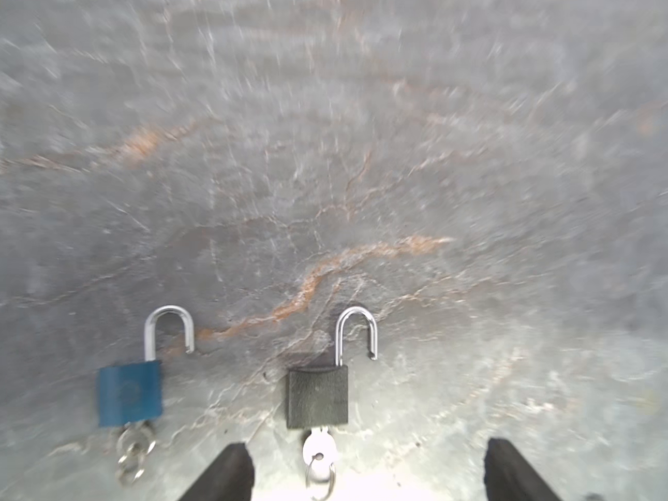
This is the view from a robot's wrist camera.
If only the gripper can move, must it move right to line up with the black padlock at column 317, row 396?
No.

Which lateral direction increases the gripper's distance from the blue padlock at column 130, row 395?
Right.

